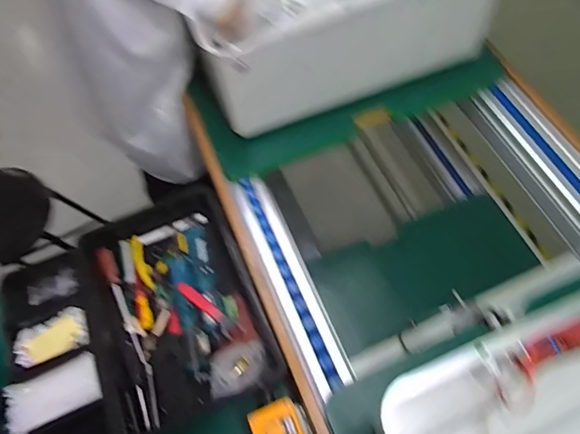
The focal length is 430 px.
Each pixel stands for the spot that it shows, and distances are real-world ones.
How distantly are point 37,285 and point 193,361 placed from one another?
0.371 metres

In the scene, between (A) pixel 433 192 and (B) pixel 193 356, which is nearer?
(B) pixel 193 356

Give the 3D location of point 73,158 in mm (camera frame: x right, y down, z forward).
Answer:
(-953, -258, 1984)

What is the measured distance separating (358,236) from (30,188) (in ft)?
3.215

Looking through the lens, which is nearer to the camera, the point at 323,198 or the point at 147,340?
the point at 147,340

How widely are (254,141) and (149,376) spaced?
19.84 inches

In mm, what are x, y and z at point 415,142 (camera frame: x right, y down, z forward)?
(357, -211, 1220)

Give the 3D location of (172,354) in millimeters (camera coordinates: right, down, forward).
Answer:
(-216, 256, 812)

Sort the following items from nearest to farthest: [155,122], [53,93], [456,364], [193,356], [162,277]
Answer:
[456,364], [193,356], [162,277], [155,122], [53,93]

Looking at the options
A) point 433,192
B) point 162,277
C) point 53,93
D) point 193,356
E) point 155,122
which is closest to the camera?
point 193,356

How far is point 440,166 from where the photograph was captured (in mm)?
1222

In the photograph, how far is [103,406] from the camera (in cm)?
74.6

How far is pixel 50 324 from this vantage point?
2.783ft

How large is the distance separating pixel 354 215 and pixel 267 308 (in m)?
0.572

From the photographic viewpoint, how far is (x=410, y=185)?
1.249m

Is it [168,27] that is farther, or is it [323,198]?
[323,198]

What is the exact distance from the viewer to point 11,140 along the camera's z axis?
6.130 feet

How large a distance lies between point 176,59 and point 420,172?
2.336 ft

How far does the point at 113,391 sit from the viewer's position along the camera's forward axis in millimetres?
768

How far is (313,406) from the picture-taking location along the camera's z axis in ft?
2.281

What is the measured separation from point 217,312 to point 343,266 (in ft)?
1.534

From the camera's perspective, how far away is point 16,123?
6.066 ft

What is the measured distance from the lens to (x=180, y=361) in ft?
2.634
